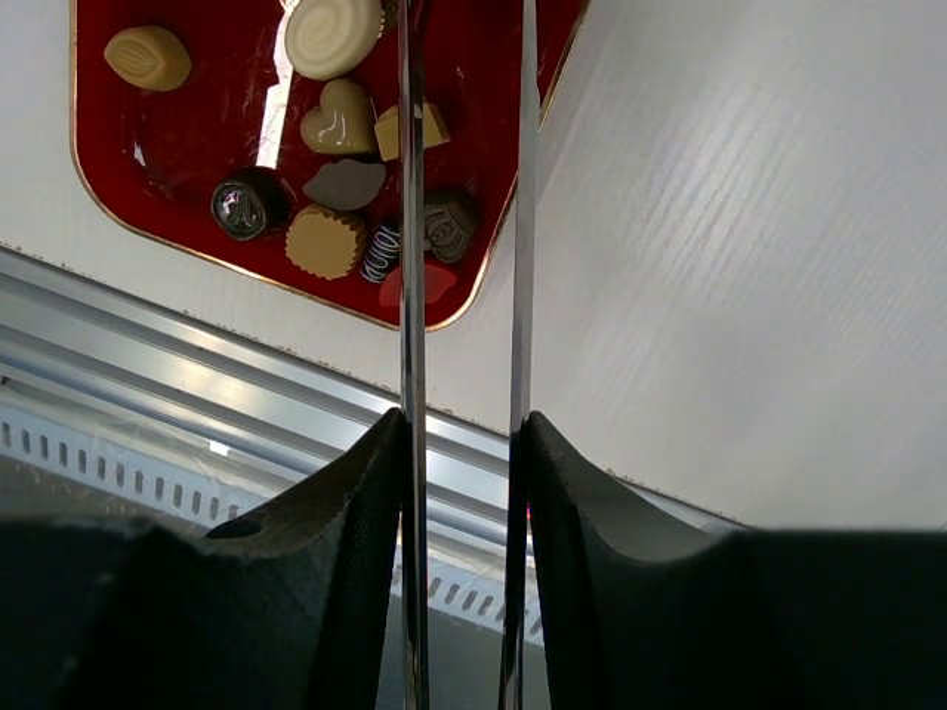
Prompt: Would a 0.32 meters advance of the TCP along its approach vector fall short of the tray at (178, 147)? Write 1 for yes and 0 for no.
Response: 0

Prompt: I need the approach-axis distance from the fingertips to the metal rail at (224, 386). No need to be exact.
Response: 0.09 meters

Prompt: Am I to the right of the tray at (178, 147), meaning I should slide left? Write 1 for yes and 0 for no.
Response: 1

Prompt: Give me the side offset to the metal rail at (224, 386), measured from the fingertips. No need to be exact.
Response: 0.12 meters to the left

